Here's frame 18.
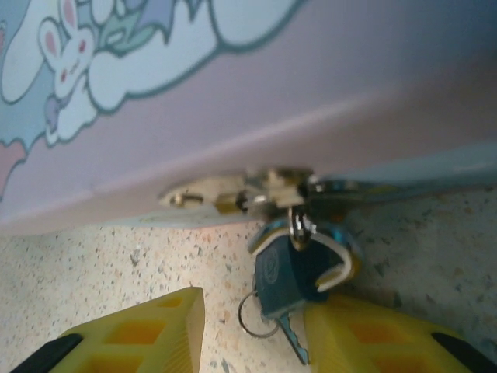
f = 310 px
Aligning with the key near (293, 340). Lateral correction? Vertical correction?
That's 0.5 inches right and 0.6 inches down.
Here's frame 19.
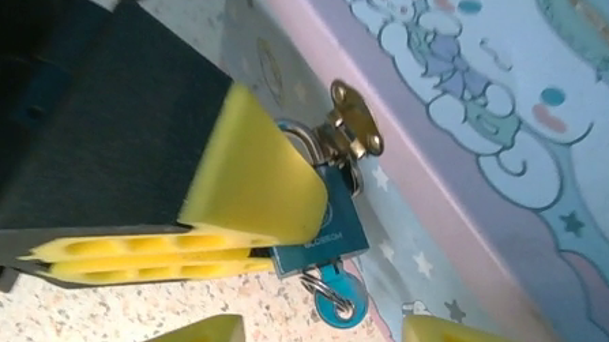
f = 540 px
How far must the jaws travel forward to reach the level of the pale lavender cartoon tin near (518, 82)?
The pale lavender cartoon tin near (518, 82): 2.7 inches.
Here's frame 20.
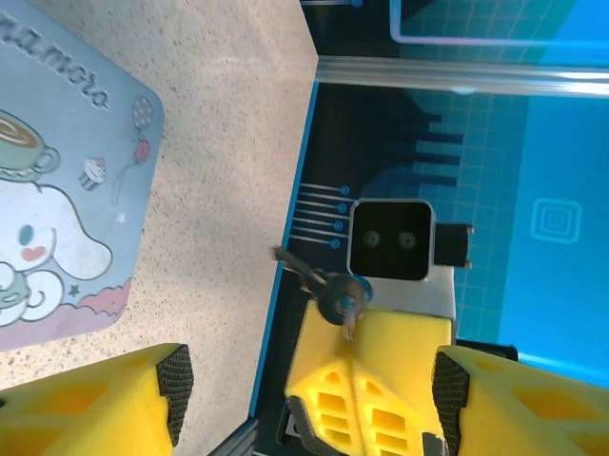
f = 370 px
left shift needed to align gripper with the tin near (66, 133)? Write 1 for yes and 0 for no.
1
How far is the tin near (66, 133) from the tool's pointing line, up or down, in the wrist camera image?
Approximately 1.5 inches up.
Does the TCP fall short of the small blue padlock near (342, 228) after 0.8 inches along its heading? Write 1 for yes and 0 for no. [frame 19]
1
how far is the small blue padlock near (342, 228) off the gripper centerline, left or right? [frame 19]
Maybe 0.2 inches right.
